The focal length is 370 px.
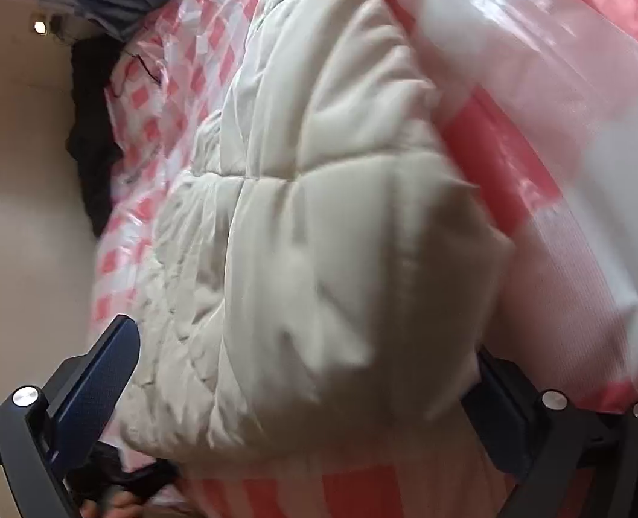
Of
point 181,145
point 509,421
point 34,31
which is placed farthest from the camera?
point 34,31

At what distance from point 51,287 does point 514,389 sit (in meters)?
1.17

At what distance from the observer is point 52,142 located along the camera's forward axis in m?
1.03

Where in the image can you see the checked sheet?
(588,93)

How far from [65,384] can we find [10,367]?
108.9cm

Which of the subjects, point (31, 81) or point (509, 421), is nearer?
point (509, 421)

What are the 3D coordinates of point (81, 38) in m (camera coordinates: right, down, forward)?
(-0.824, -0.753, 0.932)

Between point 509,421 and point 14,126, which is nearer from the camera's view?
point 509,421

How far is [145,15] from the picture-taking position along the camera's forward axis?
83.9cm

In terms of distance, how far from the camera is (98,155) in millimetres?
888

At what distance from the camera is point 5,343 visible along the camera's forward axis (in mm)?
767

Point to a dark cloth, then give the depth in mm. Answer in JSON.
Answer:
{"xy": [93, 148], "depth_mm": 885}

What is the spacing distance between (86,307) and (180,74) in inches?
28.33

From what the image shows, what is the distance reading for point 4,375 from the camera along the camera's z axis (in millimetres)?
735

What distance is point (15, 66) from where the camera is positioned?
38.05 inches

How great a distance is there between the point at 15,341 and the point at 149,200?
2.085ft

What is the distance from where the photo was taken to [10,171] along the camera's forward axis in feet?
3.00

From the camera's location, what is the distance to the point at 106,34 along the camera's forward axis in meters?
0.92

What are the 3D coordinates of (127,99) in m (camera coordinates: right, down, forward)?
(-0.497, -0.408, 0.809)
